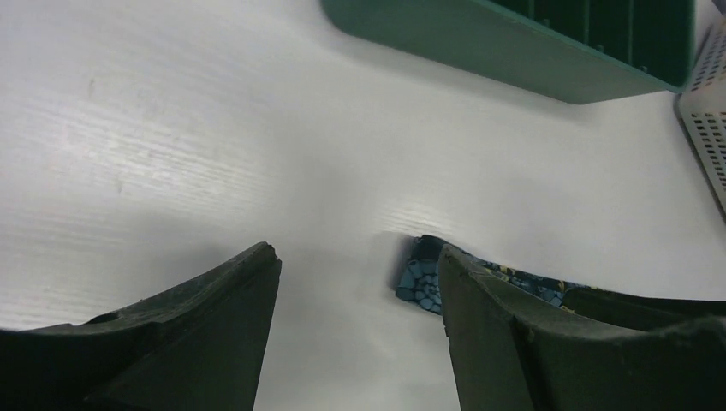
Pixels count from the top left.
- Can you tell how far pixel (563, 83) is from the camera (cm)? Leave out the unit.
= 29.5
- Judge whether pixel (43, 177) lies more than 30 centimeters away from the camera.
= no
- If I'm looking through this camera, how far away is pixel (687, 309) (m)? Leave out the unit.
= 0.200
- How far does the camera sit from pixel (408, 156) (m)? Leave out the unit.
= 0.262
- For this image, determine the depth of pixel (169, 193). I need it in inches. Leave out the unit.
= 7.4
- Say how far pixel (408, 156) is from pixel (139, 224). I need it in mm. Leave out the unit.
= 169
